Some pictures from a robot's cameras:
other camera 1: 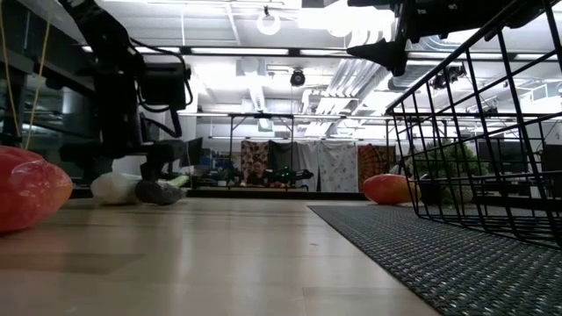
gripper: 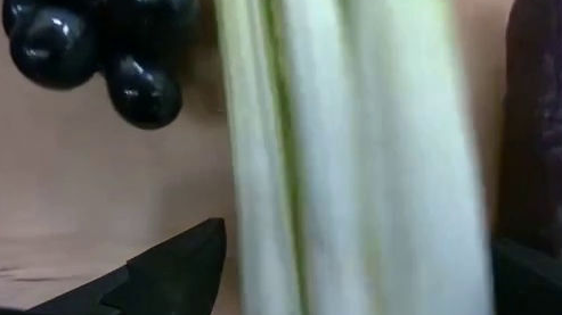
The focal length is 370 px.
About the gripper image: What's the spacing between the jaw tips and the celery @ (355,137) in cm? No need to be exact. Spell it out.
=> four centimetres
